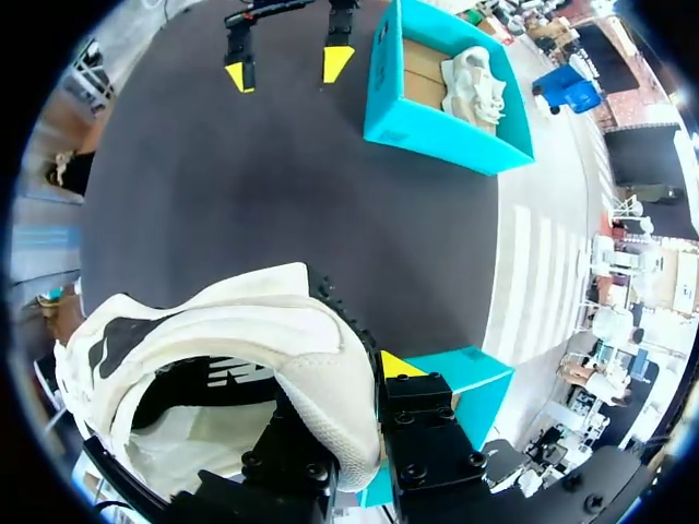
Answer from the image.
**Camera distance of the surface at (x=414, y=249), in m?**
0.410 metres

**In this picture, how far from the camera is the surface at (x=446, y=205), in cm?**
42.0 centimetres

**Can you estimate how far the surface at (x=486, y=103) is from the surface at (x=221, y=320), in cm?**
51.4 centimetres

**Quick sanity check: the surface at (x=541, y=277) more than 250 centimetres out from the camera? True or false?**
false

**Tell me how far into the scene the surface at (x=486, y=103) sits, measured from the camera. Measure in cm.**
31.7 centimetres

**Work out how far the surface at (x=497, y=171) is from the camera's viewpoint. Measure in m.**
0.409 metres

